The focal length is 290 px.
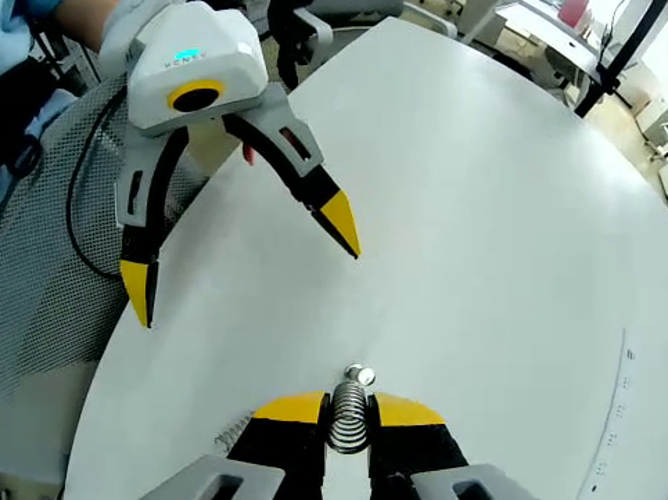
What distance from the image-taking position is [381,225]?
0.929 feet

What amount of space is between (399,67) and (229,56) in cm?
39.4

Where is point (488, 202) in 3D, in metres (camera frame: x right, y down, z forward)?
(0.179, -0.055, 0.307)

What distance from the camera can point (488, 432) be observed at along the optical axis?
0.211 m

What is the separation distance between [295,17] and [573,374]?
1254mm

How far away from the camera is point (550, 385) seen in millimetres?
229

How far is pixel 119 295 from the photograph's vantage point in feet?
0.830

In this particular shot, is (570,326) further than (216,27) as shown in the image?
Yes

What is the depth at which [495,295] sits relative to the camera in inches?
10.39

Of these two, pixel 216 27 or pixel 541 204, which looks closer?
pixel 216 27

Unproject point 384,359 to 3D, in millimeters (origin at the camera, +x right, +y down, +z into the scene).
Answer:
(43, 93, 235)

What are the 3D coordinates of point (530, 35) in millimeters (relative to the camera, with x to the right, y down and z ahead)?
(2398, -2672, 2285)

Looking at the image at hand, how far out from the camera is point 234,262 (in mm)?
257

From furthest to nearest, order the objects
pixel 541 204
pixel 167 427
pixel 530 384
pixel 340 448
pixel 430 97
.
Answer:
pixel 430 97 > pixel 541 204 > pixel 530 384 > pixel 167 427 > pixel 340 448

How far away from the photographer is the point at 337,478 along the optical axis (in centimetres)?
19.2

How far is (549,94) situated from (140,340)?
0.805m

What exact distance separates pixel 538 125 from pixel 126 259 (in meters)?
0.581

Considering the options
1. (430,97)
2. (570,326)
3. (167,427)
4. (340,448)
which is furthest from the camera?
(430,97)

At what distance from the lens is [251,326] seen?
0.779 feet

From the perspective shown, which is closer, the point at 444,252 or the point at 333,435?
the point at 333,435

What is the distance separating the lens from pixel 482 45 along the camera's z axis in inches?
82.24

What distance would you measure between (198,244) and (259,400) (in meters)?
0.153

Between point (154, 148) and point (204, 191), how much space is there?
138 mm
